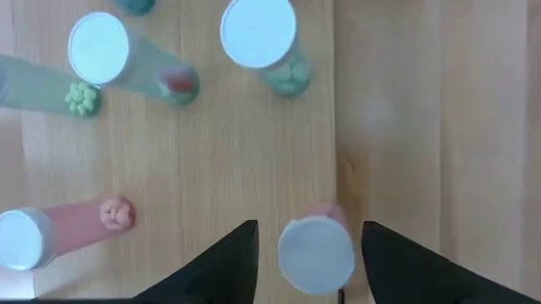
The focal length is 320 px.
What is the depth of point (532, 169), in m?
0.19
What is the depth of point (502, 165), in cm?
18.9
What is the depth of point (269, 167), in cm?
17.0
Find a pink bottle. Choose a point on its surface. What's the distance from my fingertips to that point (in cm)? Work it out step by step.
Where the fingertips would meet: pixel (311, 234), depth ≈ 11.0 cm
Pink bottle: pixel (316, 255), depth ≈ 10.6 cm
Forward = object depth - fingertip depth = 10.6 - 11.0 = -0.4 cm
Right of the fingertips ≈ 0.1 cm
Down from the fingertips ≈ 0.7 cm
Total distance = sqrt(forward^2 + right^2 + down^2) = sqrt((-0.4)^2 + 0.1^2 + 0.7^2) = 0.8 cm
